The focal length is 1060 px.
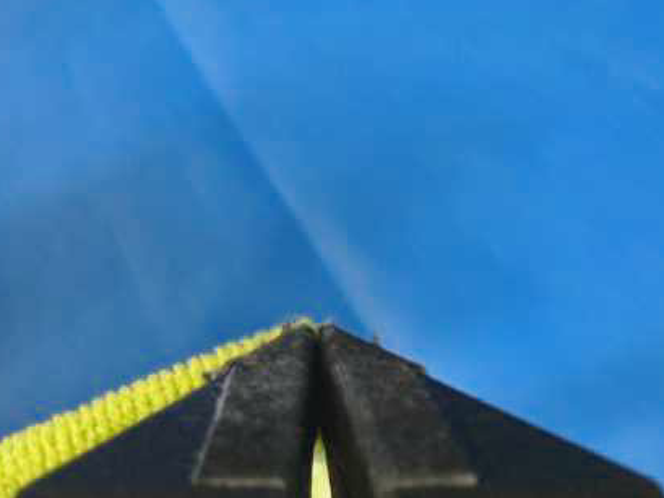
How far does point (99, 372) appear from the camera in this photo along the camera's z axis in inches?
11.04

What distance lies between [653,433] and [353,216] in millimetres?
100

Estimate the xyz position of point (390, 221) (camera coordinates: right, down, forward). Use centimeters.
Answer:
(1.6, -0.8, 29.6)

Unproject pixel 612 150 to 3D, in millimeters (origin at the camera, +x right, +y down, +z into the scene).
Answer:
(80, -28, 305)

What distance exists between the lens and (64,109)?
302mm

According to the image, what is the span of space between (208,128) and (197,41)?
2.8 centimetres

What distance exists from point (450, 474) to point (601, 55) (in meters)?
0.245

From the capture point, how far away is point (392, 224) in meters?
0.296

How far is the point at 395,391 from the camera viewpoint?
11.7cm

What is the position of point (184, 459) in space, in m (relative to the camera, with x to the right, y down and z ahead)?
(-0.013, 0.019, 0.093)

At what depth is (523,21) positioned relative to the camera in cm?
31.6

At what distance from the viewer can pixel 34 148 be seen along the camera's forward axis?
0.978 feet

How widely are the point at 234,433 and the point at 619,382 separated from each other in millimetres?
205

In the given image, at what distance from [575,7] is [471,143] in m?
0.054

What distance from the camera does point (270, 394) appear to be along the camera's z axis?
116 mm

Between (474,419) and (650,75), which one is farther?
(650,75)

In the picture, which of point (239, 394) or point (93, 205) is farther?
point (93, 205)

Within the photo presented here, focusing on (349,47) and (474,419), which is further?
(349,47)

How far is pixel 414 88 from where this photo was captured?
1.011ft

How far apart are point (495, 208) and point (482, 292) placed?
0.025 meters

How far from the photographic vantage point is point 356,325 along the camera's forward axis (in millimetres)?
288
